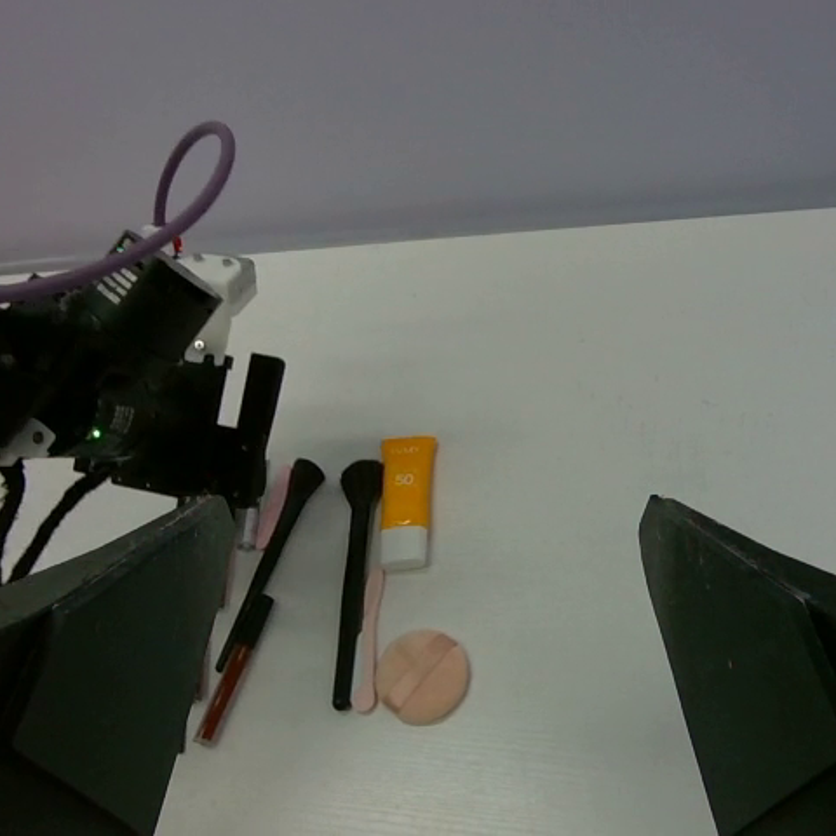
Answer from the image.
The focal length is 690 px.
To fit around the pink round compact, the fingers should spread 60 mm.
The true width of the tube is 35 mm.
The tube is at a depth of 535 mm.
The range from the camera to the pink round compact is 438 mm.
